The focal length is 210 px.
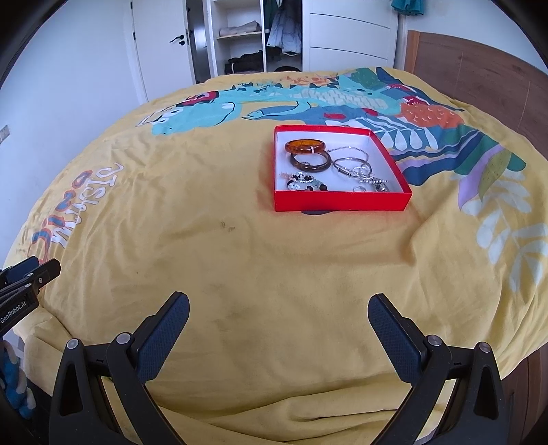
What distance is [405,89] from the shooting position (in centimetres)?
61.9

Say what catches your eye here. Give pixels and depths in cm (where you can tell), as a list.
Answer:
- amber bangle (305, 145)
- wooden headboard (479, 71)
- shallow red box (341, 200): 27.2 cm
- yellow bedspread (259, 261): 23.6 cm
- dark brown bangle (311, 161)

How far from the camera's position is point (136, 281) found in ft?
0.72

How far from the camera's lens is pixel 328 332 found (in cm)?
18.1

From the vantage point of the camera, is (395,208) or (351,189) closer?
(395,208)

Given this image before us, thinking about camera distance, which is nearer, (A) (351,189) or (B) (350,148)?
(A) (351,189)

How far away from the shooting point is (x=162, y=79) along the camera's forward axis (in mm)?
1472

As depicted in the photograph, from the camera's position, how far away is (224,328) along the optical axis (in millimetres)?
188

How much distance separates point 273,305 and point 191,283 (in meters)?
0.10

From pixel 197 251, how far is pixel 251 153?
23.5 cm

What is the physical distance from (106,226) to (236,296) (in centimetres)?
28.4

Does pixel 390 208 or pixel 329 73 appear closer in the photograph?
pixel 390 208

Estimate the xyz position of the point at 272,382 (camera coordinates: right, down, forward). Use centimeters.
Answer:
(-0.5, 13.7, 16.0)

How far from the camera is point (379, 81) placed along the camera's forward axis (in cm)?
73.8

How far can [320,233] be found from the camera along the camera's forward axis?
261 millimetres

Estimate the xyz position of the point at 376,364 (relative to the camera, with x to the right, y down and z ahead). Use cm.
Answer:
(9.4, 12.6, 15.9)

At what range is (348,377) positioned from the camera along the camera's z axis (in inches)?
6.21

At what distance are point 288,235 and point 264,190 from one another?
3.68 inches
